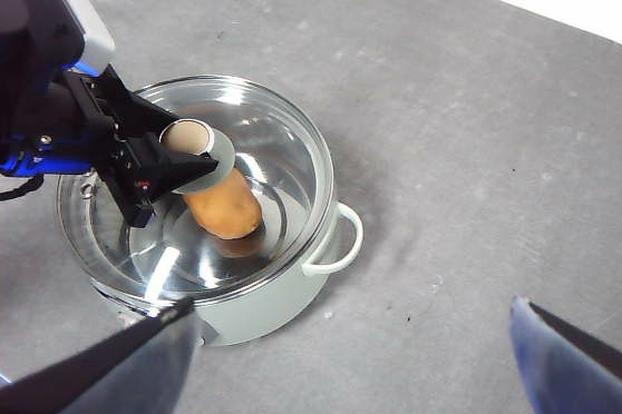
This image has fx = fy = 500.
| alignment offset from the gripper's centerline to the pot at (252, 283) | 8.4 cm to the left, then 13.0 cm down |
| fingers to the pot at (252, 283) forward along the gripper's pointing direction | 24.6 cm |
